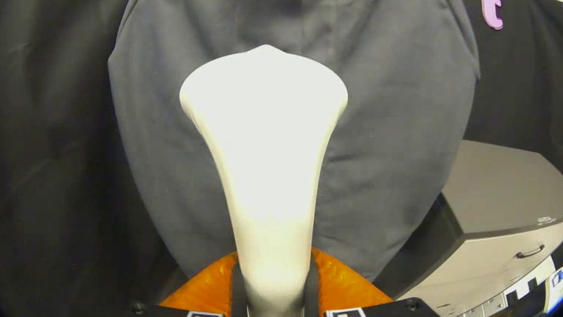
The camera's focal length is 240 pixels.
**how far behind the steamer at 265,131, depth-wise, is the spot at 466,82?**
About 0.095m

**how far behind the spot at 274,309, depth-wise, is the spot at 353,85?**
About 0.108m

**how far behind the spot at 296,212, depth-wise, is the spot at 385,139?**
About 0.123m

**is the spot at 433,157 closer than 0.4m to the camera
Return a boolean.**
True

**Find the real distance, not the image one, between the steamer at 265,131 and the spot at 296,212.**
About 0.048m

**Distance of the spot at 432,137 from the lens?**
About 0.233m

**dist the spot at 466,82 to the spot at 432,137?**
About 0.102m

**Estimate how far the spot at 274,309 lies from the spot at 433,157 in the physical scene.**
About 0.252m

